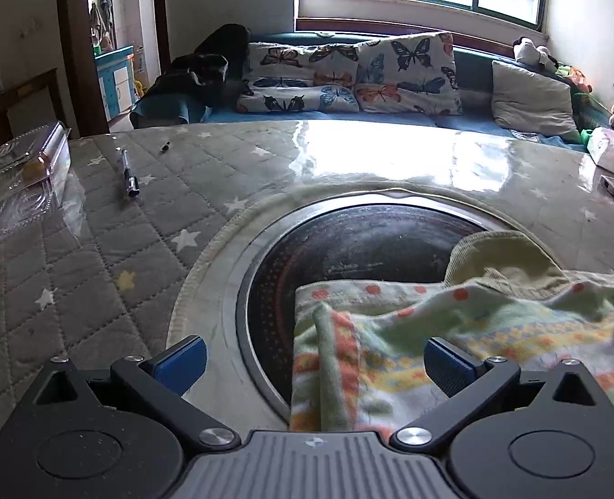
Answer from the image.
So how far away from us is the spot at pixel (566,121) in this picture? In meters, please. roughly 1.453 m
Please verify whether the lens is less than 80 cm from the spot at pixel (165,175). yes
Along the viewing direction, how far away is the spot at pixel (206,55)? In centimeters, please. roughly 125.7 cm
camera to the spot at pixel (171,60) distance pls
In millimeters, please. roughly 1743 mm
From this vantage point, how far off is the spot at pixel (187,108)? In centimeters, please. roughly 119.9 cm
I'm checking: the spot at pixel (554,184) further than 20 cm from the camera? yes
